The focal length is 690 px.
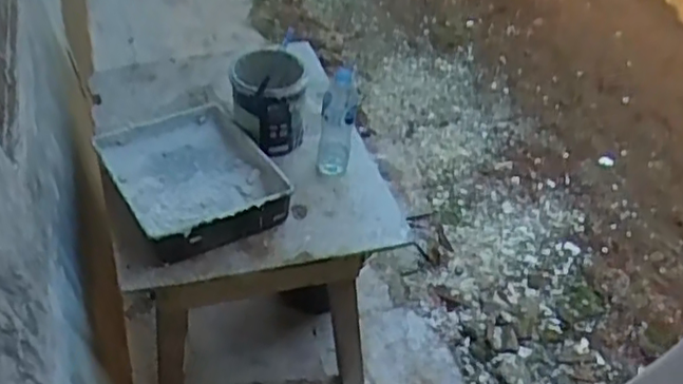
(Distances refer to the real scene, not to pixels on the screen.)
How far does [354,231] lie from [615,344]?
101.8 centimetres

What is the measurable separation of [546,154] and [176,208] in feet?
5.306

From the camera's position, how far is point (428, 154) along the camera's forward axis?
247.8 centimetres

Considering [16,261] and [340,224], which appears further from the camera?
[340,224]

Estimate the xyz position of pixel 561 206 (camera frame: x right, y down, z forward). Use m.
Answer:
(0.733, 0.048, 2.310)

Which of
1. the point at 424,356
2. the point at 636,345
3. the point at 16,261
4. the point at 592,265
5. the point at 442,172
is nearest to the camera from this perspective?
the point at 16,261

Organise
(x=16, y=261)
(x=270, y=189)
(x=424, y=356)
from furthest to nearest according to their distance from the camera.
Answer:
(x=424, y=356)
(x=270, y=189)
(x=16, y=261)

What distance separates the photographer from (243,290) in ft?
4.151

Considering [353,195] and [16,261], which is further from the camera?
[353,195]

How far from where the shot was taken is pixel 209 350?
1.680 meters

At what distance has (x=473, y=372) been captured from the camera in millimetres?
1812

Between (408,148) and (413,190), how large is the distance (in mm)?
226

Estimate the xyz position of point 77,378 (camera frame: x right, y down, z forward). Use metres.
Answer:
(-0.426, 0.300, 1.083)

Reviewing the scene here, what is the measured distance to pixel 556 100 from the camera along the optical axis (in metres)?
2.774

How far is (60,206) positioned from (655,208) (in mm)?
1894

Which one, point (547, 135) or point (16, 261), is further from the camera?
point (547, 135)

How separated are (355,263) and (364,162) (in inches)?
10.35

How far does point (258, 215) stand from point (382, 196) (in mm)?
292

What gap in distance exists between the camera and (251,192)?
4.370 ft

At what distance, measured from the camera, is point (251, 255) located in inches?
49.40

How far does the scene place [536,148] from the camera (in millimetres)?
2545

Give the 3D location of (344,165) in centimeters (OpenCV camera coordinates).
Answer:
(0.6, -5.6, 144.2)

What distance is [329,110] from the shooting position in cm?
133.1
